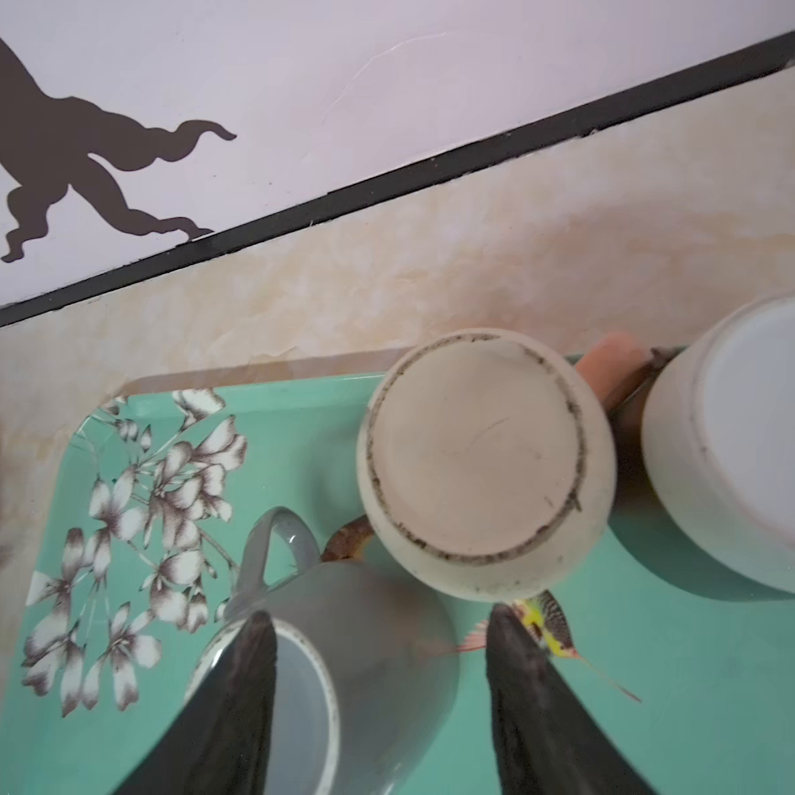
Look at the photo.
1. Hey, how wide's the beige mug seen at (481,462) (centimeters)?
approx. 8.1 cm
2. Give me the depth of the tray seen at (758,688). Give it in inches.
approx. 6.8 in
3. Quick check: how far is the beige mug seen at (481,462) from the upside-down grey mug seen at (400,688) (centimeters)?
approx. 8.2 cm
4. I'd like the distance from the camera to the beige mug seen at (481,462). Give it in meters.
approx. 0.138 m
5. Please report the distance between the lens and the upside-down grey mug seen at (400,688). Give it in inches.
approx. 6.1 in
